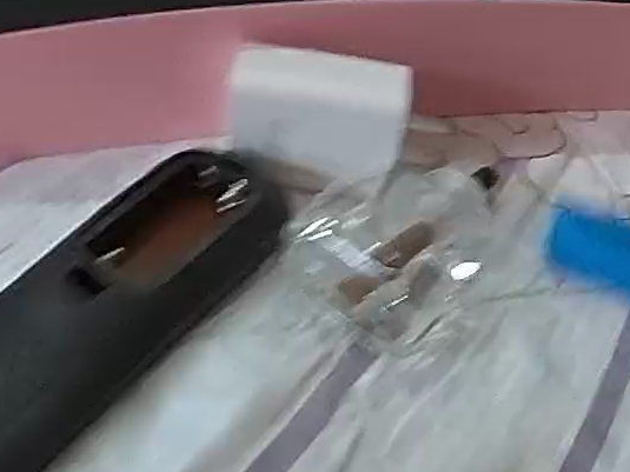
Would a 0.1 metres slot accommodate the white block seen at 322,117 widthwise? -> Yes
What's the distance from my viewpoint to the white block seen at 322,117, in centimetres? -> Approximately 19.4 centimetres.
